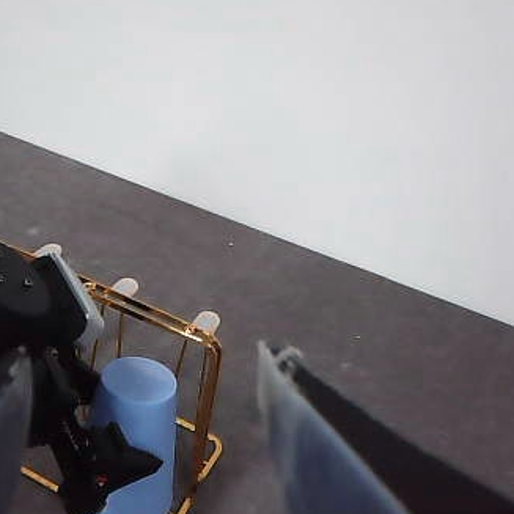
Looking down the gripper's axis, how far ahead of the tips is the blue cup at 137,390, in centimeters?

About 24.3 cm.

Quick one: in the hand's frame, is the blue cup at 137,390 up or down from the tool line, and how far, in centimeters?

16.2 cm down.

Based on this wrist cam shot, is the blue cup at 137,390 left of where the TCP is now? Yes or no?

Yes.

